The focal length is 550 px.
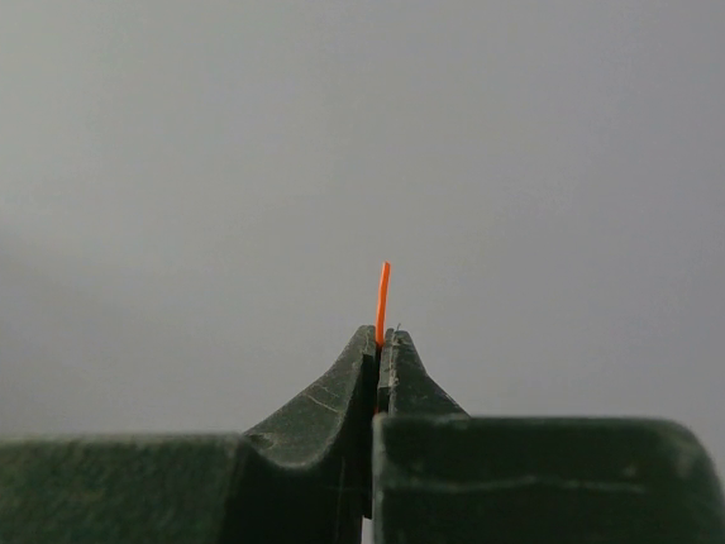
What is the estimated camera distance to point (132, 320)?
0.803 m

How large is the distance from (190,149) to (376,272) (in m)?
0.277

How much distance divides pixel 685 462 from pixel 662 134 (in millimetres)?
648

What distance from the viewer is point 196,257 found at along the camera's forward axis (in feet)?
2.450

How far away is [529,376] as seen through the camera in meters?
0.704

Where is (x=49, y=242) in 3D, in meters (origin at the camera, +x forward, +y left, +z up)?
(0.792, 0.431, 0.041)

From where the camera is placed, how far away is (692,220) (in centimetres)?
59.7

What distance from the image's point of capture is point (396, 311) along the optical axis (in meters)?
0.712

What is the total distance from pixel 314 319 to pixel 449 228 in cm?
22.0

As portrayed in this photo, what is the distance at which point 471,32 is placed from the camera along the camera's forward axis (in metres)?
0.587

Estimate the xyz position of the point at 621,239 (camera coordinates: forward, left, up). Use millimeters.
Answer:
(621, -305, 38)

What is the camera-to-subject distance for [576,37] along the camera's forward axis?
0.566 metres

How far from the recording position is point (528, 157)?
24.21 inches

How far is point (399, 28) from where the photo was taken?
60.2 centimetres

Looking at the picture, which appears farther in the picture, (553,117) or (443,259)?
(443,259)

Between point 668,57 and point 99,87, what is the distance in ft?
2.175

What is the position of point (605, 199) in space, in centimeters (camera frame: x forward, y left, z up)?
(61.1, -28.0, 8.4)

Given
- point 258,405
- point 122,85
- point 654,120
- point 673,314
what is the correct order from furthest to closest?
point 258,405, point 122,85, point 673,314, point 654,120

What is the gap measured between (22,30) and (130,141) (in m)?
0.180

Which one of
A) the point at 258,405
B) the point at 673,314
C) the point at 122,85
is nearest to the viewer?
the point at 673,314

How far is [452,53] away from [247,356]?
478mm

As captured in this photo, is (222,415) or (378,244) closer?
(378,244)

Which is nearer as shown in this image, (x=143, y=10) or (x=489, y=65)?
(x=489, y=65)
